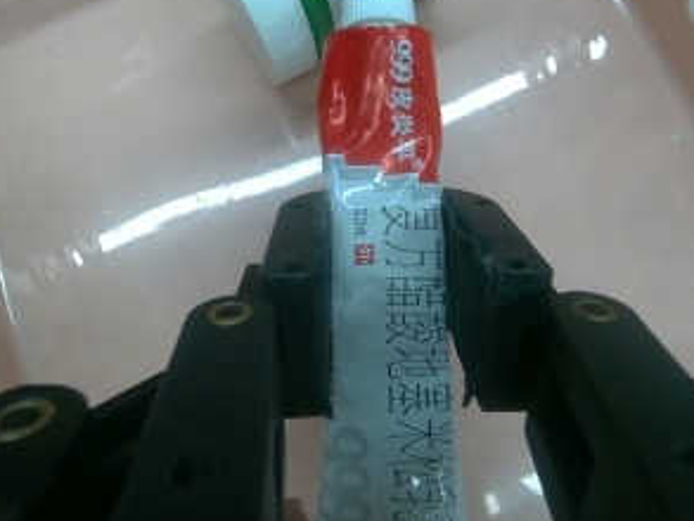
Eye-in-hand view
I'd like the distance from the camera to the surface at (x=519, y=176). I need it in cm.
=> 13.9
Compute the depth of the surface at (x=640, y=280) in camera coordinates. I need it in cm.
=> 13.3
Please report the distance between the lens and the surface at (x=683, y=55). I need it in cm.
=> 13.4
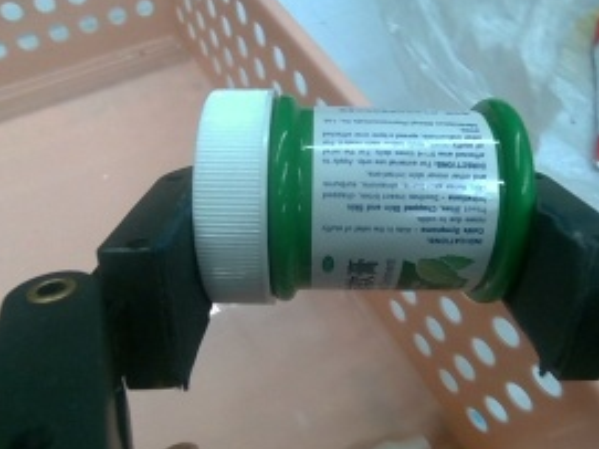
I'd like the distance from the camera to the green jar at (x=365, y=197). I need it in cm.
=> 7.1
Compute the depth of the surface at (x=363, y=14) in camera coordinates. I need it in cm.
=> 29.6
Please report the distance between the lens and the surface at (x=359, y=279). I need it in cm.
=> 7.7
